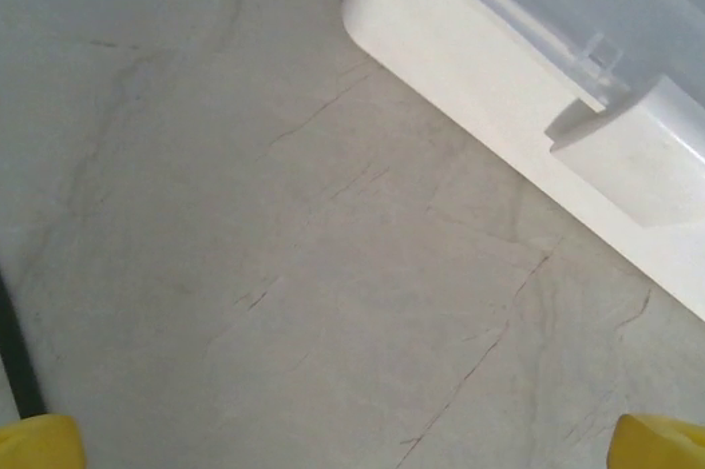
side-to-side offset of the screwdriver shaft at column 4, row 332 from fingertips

11.0 centimetres left

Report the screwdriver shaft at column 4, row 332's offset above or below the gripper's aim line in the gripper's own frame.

2.7 centimetres down

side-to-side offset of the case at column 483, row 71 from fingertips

5.1 centimetres right

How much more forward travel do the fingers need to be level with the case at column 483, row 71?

About 12.8 centimetres

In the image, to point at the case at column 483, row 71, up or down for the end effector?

Up

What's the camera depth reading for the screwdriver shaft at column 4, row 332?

About 17.0 centimetres

